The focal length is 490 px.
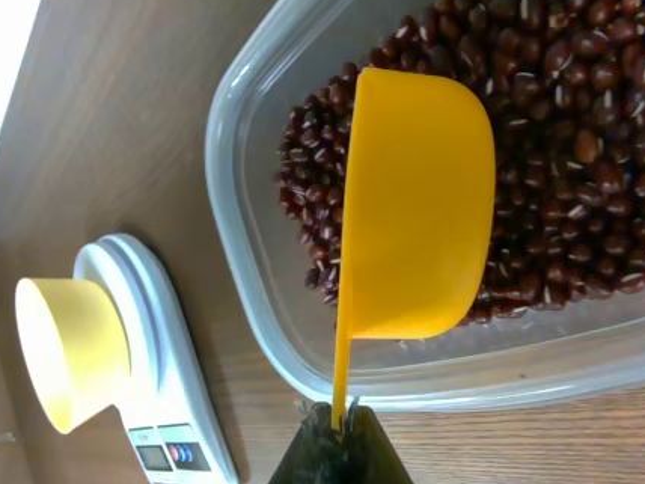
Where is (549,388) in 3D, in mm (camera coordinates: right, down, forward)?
(47, 30, 98)

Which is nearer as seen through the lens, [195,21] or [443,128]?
[443,128]

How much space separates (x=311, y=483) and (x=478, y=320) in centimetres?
10.0

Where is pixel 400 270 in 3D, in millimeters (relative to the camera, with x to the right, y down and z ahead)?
(16, 6, 99)

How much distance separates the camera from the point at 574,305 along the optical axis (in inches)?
5.02

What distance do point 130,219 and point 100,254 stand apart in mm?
54

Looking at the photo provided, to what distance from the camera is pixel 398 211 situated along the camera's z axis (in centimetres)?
9.8

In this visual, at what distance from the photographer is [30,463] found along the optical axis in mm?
978

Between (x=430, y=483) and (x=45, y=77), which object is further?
(x=45, y=77)

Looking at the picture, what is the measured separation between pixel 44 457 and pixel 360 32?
3.234ft

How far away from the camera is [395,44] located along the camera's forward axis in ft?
0.474

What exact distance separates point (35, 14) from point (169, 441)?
17.40 inches

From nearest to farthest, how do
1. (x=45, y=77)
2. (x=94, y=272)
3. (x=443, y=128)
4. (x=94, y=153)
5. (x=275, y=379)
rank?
(x=443, y=128)
(x=275, y=379)
(x=94, y=272)
(x=94, y=153)
(x=45, y=77)

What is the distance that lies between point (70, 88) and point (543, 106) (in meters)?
0.481

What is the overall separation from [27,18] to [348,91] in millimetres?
503

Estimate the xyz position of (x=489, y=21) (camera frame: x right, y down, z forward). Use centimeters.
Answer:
(4.4, -5.8, 12.6)

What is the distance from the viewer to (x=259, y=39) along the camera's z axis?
14.9 centimetres

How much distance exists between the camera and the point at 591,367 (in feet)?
0.302

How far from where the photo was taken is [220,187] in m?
0.178

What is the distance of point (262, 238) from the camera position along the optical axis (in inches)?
7.16

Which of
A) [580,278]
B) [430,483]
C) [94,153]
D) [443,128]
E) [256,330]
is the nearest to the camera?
[443,128]

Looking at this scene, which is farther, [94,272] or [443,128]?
[94,272]

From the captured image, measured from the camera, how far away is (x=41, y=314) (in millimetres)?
395
